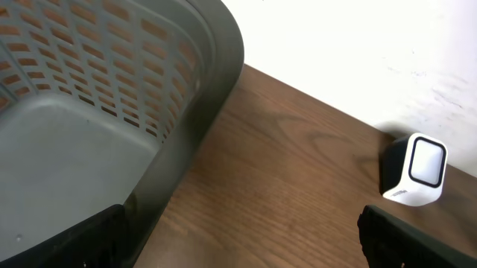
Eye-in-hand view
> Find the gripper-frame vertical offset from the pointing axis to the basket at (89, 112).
The gripper should go 6.1 centimeters down.
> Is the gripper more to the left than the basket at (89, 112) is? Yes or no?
no
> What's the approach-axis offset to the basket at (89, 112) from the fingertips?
Estimated 28.0 centimeters.
